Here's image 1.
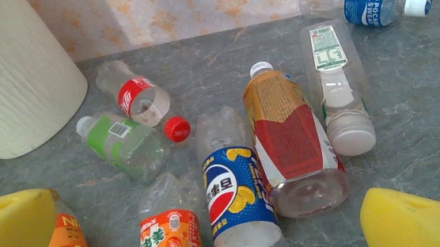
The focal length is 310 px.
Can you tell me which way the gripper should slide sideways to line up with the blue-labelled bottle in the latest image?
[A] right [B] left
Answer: A
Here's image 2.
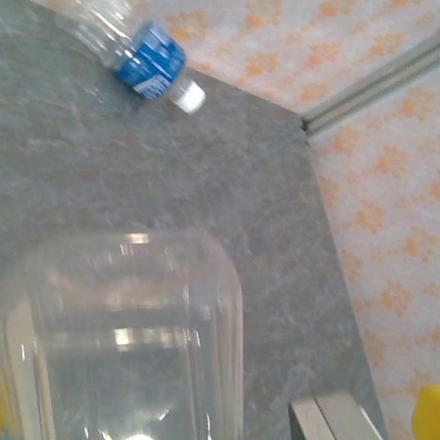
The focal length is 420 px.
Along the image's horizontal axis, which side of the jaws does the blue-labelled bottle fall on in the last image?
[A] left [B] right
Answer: A
